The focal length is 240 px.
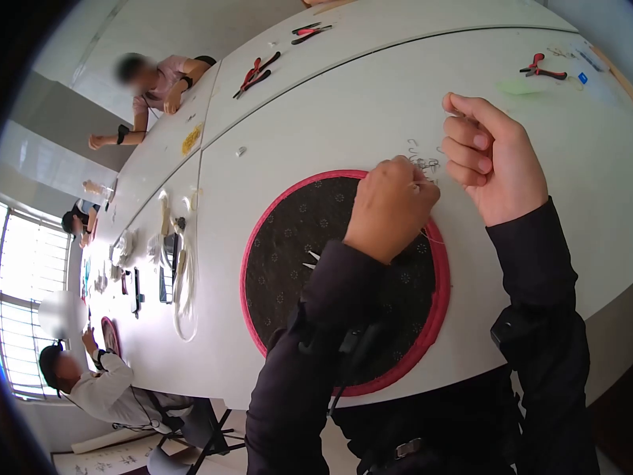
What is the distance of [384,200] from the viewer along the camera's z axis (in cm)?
20.5

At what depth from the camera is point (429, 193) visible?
220 mm

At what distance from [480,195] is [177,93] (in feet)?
3.69

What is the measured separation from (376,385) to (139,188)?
1.00m

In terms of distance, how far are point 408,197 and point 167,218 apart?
59.9 centimetres

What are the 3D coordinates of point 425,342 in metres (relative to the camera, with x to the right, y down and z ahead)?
(0.118, 0.117, 0.232)

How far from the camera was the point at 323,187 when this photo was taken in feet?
1.12

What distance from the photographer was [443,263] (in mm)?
246

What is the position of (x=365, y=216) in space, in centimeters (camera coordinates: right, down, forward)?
(4.2, -1.8, 20.7)

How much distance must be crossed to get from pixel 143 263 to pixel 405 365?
0.75 m

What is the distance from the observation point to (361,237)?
198 mm

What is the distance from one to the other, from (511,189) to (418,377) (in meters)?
0.23

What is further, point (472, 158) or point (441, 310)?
point (441, 310)

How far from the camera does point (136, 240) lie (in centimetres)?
67.0

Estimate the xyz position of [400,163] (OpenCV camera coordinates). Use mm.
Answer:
(79, -73, 218)

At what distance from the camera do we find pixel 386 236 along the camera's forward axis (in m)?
0.19

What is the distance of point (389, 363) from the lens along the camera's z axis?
0.24 m

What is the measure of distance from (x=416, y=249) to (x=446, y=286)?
0.06 m

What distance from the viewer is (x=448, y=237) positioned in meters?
0.25
